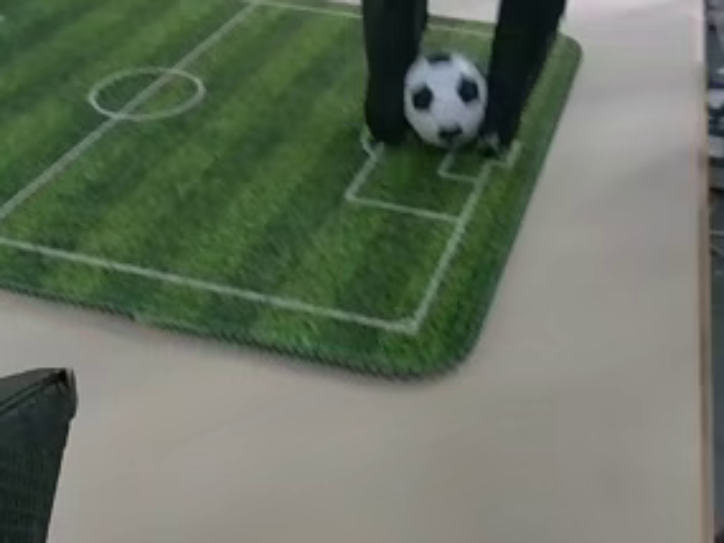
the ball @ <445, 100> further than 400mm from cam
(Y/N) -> N.
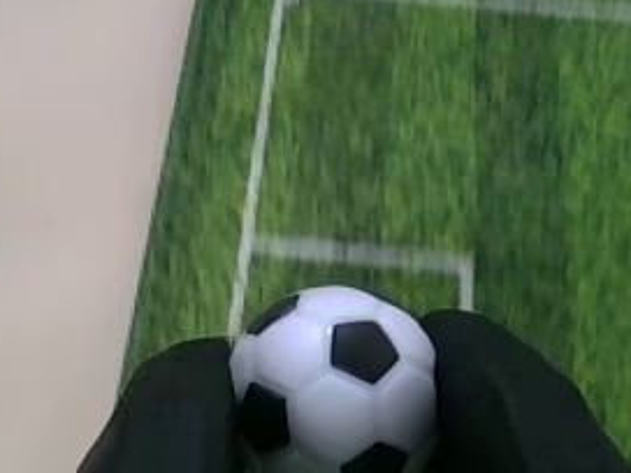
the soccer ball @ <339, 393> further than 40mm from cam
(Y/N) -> Y.
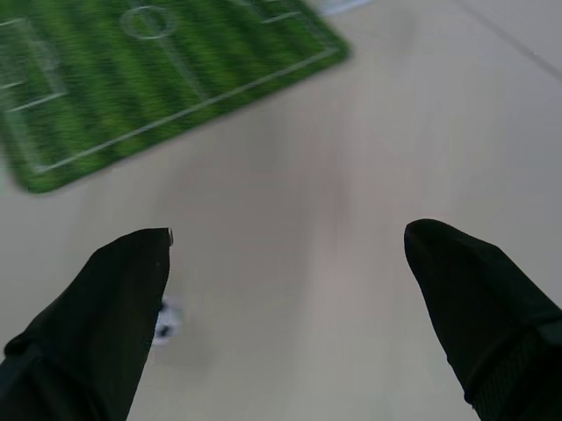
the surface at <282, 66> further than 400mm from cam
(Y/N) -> N.
